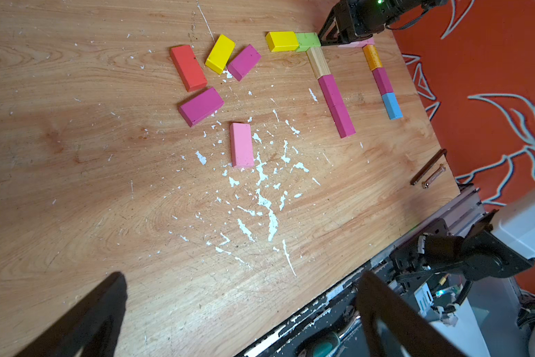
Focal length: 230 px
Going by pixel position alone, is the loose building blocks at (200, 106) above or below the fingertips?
Above.
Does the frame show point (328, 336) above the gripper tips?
No.
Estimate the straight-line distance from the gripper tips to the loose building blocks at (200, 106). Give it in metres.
0.258 m.
